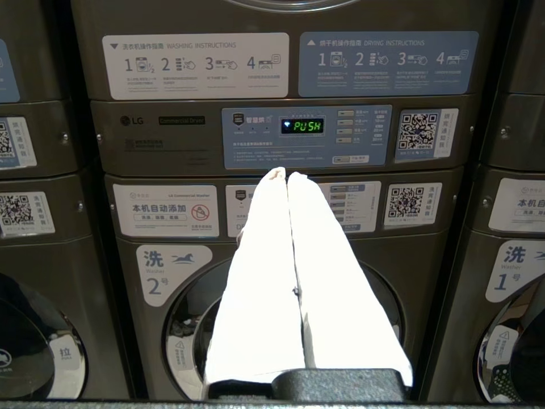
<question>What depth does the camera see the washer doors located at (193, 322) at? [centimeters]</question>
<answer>79.7 cm</answer>
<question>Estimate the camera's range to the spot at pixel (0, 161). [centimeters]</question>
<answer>62.1 cm</answer>
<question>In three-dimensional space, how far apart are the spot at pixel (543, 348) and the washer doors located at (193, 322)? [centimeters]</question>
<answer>78.5 cm</answer>
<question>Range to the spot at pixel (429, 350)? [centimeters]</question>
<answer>93.1 cm</answer>
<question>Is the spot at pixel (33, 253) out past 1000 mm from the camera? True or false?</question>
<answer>false</answer>
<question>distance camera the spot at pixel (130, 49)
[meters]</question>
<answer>0.558 m</answer>
